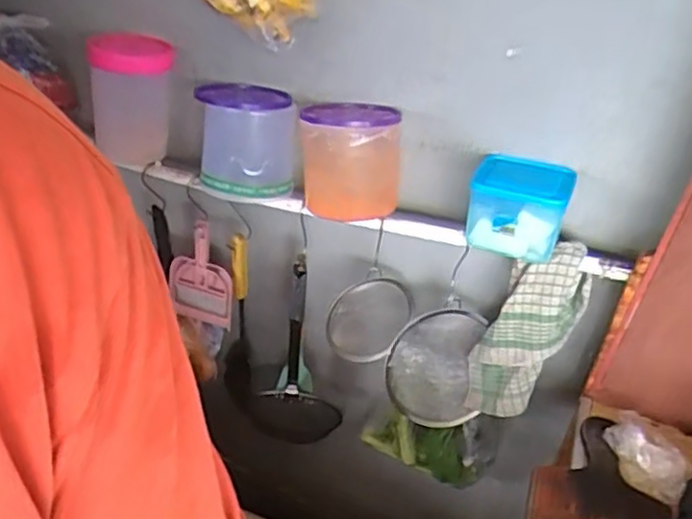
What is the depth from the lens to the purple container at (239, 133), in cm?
100.7
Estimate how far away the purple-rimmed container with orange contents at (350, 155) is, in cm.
96.7
